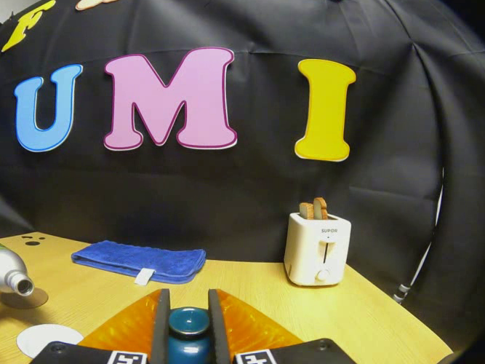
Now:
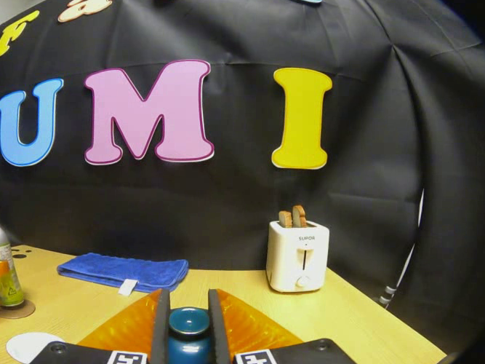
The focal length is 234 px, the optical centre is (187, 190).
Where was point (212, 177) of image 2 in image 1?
[234, 166]
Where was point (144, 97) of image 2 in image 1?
[166, 83]
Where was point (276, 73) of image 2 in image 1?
[300, 63]
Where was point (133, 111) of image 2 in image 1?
[154, 97]
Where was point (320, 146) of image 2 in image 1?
[343, 138]
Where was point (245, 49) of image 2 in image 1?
[268, 39]
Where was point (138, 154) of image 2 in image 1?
[159, 140]
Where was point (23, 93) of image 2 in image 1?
[41, 79]
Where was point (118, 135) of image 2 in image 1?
[138, 120]
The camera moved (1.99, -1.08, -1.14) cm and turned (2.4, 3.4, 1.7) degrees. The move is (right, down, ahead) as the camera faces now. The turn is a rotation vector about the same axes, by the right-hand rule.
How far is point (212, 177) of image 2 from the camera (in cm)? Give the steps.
In image 1: (234, 166)
Lens distortion: small
Without the rotation = (234, 166) rotated by (-2.4, -3.4, -1.7) degrees = (219, 175)
Parallax in x = 219 - 212 = 7 px, too small to triangulate
Depth ≈ 66.9 cm
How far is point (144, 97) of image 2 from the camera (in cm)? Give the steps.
In image 1: (166, 83)
Lens distortion: too large to triangulate
Depth ≈ 66.5 cm
